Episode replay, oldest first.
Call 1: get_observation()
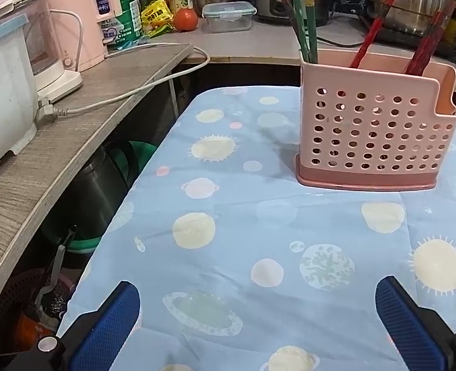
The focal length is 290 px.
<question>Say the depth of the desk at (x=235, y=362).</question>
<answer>Maybe 19.7 cm.</answer>
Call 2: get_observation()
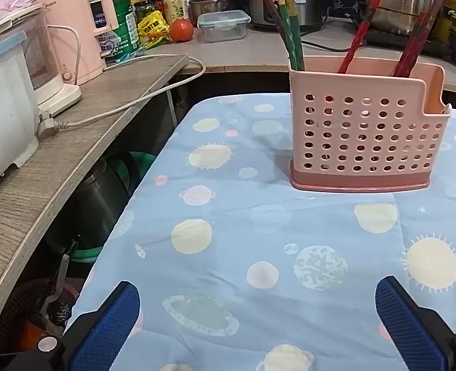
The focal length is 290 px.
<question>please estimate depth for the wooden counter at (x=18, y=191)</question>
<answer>About 30.6 cm from the camera.</answer>
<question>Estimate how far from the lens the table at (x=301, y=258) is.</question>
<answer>It's about 26.9 cm away.</answer>
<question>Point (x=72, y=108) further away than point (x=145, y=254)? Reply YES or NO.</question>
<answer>YES</answer>
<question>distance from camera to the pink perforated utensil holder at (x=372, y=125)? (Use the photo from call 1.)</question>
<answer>About 26.0 cm.</answer>
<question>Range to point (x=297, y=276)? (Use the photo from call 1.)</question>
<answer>Maybe 24.6 cm.</answer>
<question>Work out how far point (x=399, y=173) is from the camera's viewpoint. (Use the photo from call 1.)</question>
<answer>Maybe 29.2 cm.</answer>
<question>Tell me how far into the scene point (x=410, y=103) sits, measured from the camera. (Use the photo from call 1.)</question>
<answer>Approximately 23.3 cm.</answer>
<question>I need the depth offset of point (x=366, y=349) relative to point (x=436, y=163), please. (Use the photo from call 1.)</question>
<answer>Close to -9.5 cm.</answer>
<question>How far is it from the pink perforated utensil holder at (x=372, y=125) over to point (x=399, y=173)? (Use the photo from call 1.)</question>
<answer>I get 7.8 cm.</answer>
